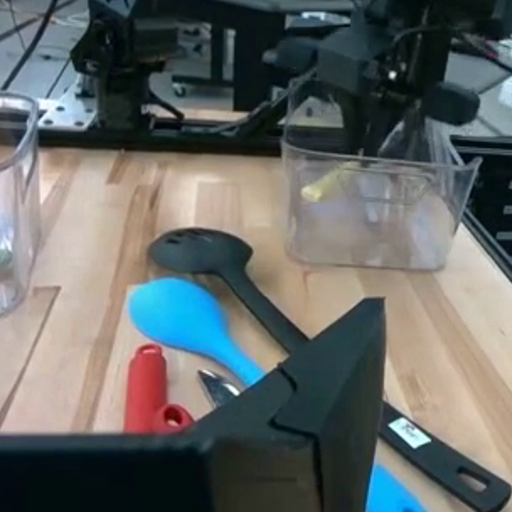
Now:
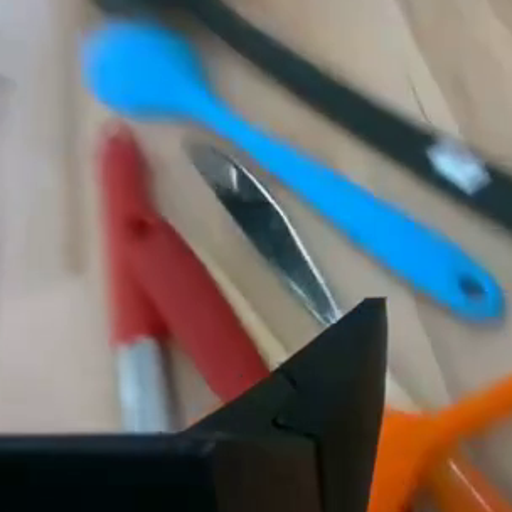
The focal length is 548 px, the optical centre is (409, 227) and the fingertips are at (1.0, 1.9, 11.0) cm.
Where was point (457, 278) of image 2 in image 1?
[402, 509]
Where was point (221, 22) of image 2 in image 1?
[243, 290]
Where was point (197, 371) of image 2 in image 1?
out of view
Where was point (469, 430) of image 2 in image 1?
out of view
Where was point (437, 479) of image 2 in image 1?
out of view
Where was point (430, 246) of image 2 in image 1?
[384, 483]
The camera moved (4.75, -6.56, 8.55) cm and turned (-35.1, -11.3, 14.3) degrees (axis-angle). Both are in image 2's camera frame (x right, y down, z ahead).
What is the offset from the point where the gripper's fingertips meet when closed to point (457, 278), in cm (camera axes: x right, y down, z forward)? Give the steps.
Same point in image 1: (402, 509)
Lens distortion: small
Corrected for the turn = (402, 509) rotated by (35.1, 11.3, -14.3) degrees = (533, 136)
Shift in y = 136 − 278 = -142 px
Pixels from centre = 136 − 227 = -91 px
Depth = (focal length × move down − pixels from centre × move ahead) / shift = (548 × (-6.56) − (-91) × 8.55) / (-142) = (-3594.88 − (-778.05)) / (-142) = -2816.83 / (-142) = 19.8 cm
Right of the camera = (x − centre x) × depth / focal length = (457 − 409) × 19.8 / 548 = 1.7 cm
Down from the camera = (y − centre y) × depth / focal length = (278 − 227) × 19.8 / 548 = 1.8 cm
From the fingertips = (right, down, depth) − fingertips = (1.7, 1.8, 19.8) − (1.0, 1.9, 11.0) = (0.7, -0.1, 8.8) cm
Between the fingers? no
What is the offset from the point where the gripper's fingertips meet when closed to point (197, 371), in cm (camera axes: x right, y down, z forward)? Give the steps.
Same point in image 1: out of view, so can't triangulate
Estimated depth ≈ 18.9 cm
Right of the camera = (x − centre x) × depth / focal length = (197 − 409) × 18.9 / 548 = -7.3 cm
Down from the camera = (y − centre y) × depth / focal length = (371 − 227) × 18.9 / 548 = 5.0 cm
From the fingertips = (right, down, depth) − fingertips = (-7.3, 5.0, 18.9) − (1.0, 1.9, 11.0) = (-8.3, 3.1, 7.9) cm
Between the fingers? no
